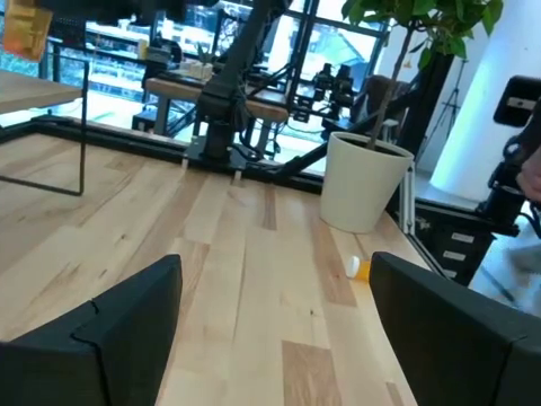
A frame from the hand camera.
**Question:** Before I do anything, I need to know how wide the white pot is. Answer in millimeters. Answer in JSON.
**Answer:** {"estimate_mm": 108}

